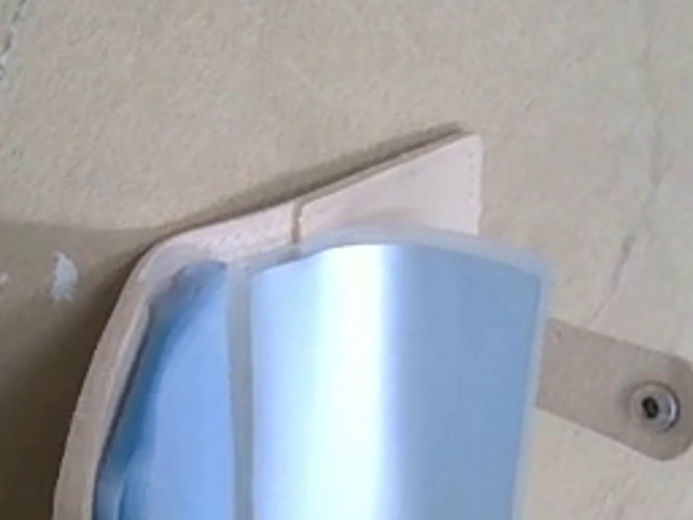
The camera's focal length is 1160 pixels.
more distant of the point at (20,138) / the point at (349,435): point at (349,435)
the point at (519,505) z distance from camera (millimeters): 207
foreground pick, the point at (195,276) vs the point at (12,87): point at (12,87)
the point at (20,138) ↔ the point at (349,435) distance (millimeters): 82
